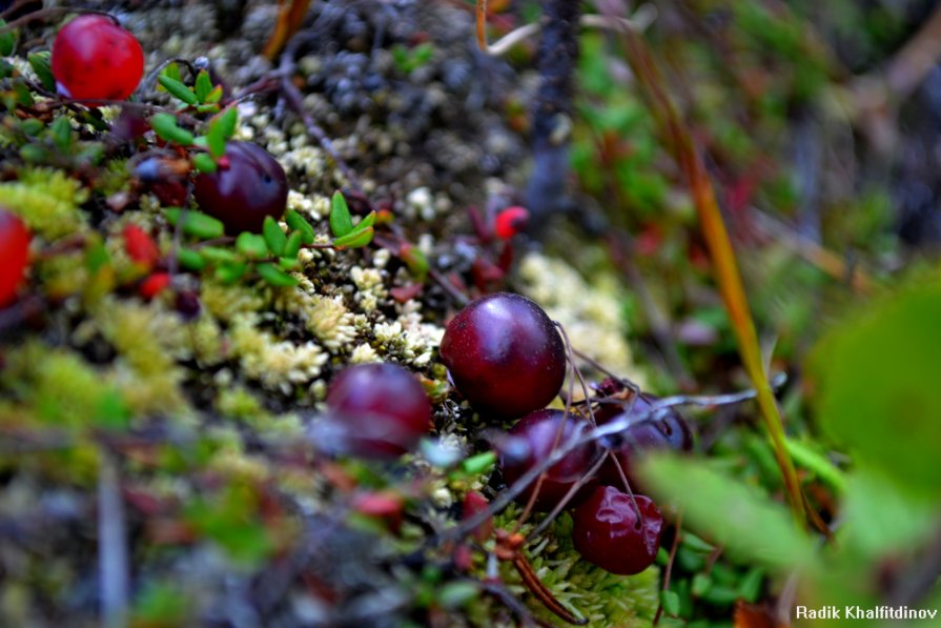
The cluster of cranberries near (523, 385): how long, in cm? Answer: I'd say 3.2 cm.
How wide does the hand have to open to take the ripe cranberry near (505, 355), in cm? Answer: 1.2 cm
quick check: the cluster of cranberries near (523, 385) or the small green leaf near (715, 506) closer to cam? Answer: Should be the small green leaf.
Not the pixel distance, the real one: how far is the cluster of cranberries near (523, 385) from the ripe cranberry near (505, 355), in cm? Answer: It comes to 0.4 cm.
